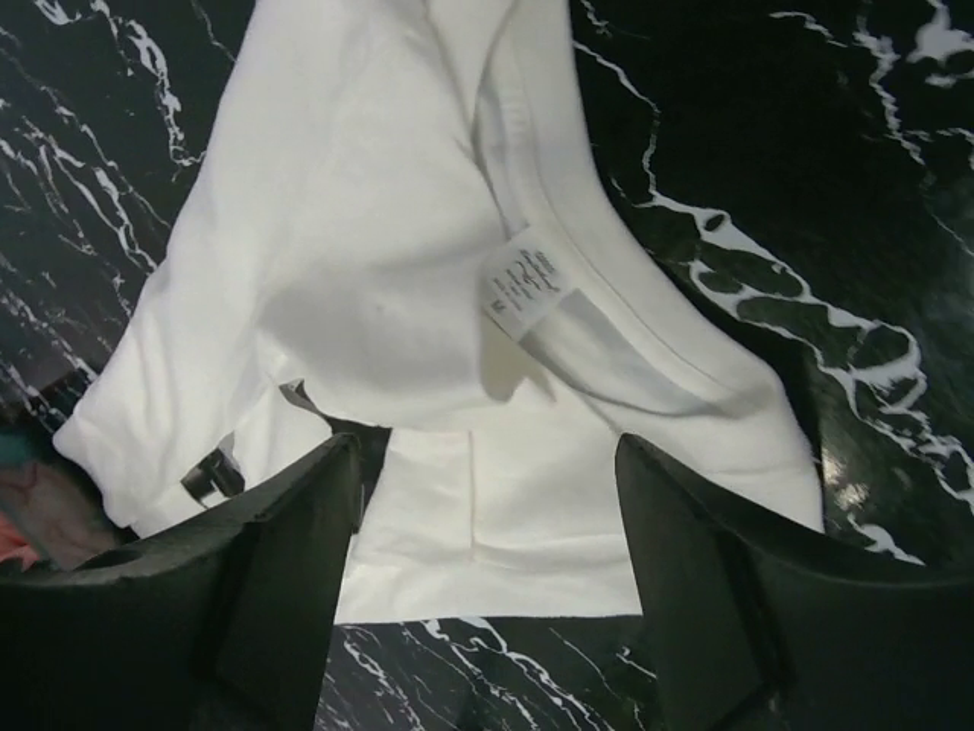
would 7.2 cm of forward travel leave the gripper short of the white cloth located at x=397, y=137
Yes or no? Yes
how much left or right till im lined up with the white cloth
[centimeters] 3.3 cm left or so.
